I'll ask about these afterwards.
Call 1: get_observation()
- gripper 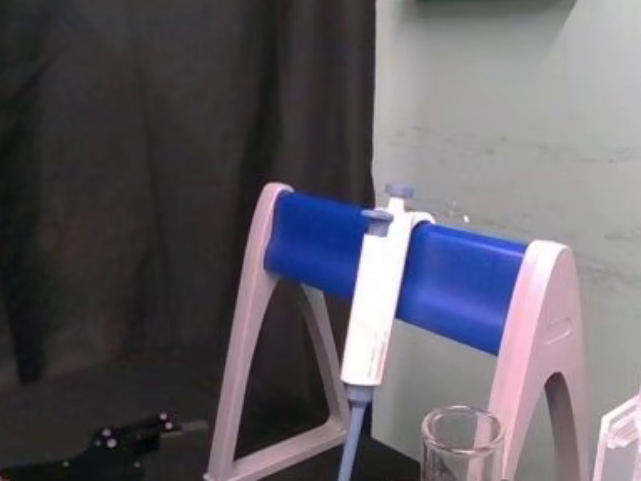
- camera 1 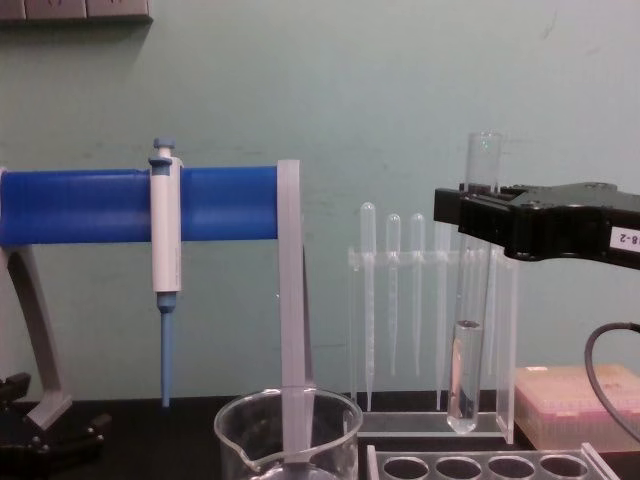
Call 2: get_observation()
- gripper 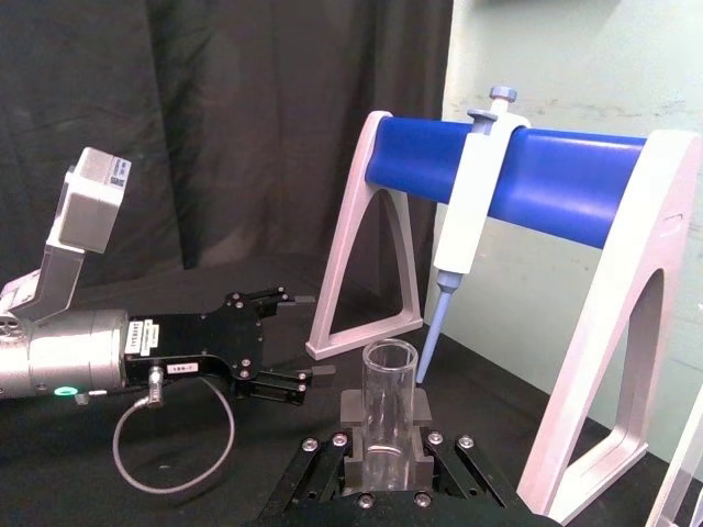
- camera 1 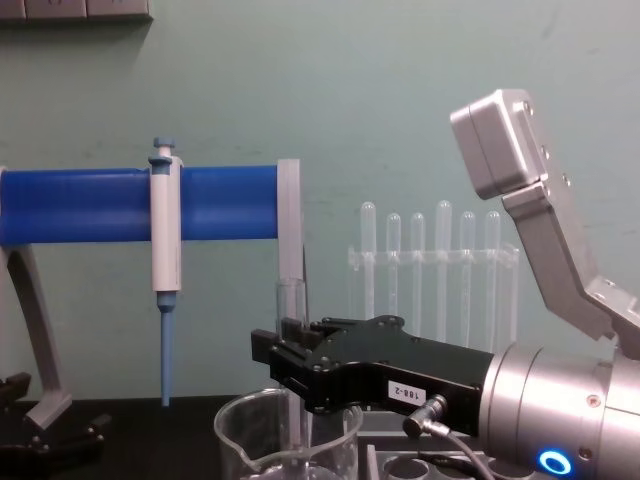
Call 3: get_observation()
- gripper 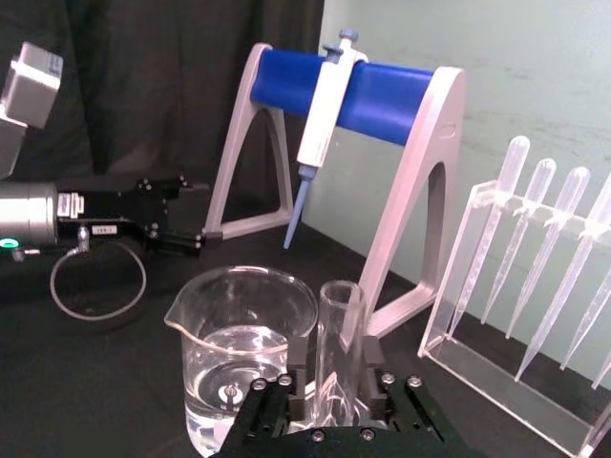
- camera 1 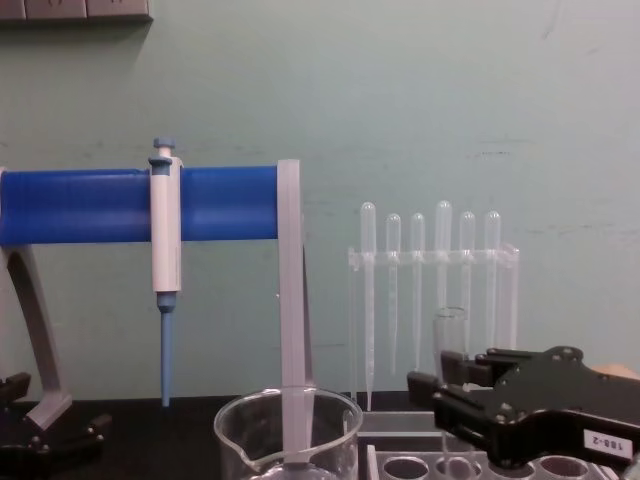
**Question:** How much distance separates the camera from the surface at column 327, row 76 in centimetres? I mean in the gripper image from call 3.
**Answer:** 36.9

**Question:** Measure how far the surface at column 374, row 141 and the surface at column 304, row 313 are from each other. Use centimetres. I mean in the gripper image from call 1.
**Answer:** 44.0

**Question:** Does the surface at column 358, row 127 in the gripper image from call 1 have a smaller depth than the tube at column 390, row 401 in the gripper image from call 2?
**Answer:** no

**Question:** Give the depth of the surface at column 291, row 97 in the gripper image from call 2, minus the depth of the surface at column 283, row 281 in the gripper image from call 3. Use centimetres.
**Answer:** 44.2

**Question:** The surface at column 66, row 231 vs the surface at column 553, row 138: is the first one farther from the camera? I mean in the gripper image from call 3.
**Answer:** no

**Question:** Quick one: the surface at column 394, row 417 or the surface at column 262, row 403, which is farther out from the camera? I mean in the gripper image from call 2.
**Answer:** surface at column 262, row 403

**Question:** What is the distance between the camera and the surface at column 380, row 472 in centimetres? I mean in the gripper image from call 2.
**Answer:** 14.2

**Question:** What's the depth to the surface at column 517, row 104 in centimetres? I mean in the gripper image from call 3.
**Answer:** 63.5

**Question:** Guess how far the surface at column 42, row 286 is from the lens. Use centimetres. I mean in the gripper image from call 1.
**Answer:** 82.0

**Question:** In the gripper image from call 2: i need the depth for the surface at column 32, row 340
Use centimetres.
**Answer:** 27.5

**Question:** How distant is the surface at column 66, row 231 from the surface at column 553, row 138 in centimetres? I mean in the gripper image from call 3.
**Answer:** 69.8

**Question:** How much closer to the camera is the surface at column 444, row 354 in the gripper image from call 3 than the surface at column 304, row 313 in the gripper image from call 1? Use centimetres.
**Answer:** 25.4

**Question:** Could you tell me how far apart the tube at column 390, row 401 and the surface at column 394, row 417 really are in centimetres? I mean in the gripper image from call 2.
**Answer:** 0.6

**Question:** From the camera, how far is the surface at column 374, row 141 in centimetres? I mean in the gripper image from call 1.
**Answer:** 100.8

